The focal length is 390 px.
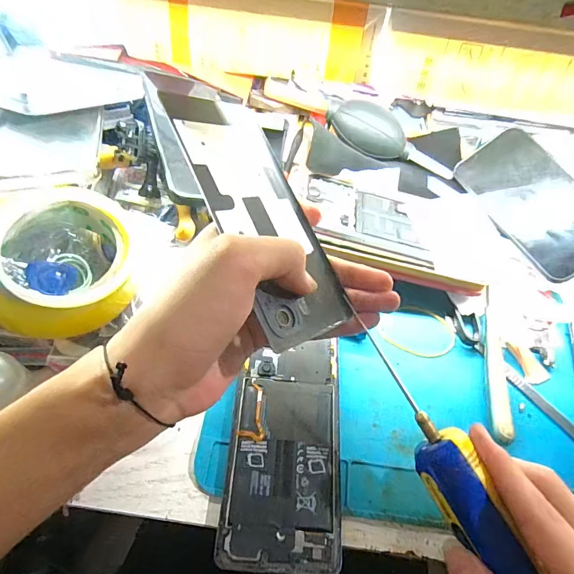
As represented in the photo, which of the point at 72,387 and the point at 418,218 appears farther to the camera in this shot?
the point at 418,218

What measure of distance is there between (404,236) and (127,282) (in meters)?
0.226

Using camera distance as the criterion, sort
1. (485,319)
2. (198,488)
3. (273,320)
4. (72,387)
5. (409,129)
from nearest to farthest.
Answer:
(72,387) < (273,320) < (198,488) < (485,319) < (409,129)

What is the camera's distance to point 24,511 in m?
0.202

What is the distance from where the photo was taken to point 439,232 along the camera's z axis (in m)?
0.351

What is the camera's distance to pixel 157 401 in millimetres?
184

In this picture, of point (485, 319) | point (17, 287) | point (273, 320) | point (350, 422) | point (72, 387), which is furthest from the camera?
point (485, 319)

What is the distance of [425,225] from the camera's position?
351 millimetres

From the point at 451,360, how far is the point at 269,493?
0.172 metres

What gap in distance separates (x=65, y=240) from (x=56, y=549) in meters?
0.992

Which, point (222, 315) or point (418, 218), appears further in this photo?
point (418, 218)

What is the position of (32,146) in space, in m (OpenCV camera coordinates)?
(-0.209, -0.116, 0.323)

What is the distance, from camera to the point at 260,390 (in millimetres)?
279

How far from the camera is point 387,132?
377mm

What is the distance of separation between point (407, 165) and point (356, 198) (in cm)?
7.3

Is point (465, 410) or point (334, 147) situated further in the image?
point (334, 147)

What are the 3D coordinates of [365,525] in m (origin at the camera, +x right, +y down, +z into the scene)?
(0.050, 0.151, 0.250)

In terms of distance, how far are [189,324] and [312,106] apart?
1.026 ft

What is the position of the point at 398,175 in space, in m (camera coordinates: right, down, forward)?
(0.108, -0.108, 0.381)

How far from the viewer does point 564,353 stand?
1.053ft

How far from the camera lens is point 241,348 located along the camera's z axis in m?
0.231

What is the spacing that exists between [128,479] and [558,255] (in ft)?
1.232

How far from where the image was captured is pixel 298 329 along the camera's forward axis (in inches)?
8.46
